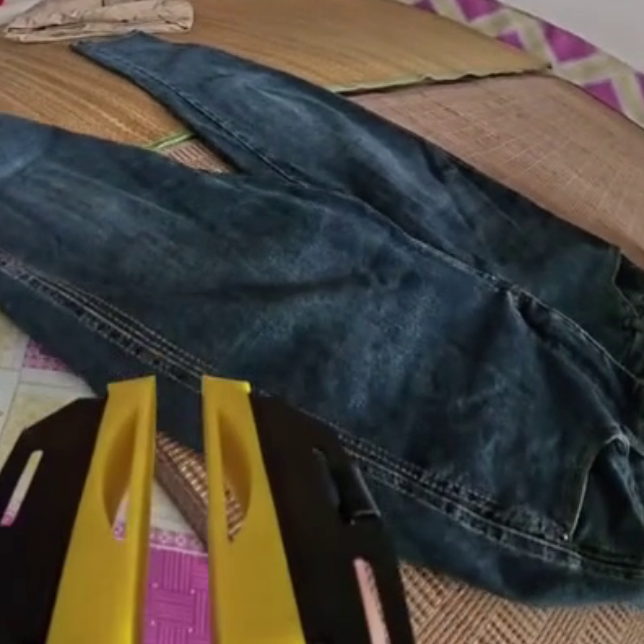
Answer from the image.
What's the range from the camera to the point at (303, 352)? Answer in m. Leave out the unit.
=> 0.292
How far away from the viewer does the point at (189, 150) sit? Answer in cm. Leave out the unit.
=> 47.7
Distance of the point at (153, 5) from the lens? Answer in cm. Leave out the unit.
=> 82.1
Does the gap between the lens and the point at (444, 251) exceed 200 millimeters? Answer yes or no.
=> Yes
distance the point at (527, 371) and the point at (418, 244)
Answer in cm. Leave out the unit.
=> 14.3
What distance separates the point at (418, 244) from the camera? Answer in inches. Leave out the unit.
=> 16.1
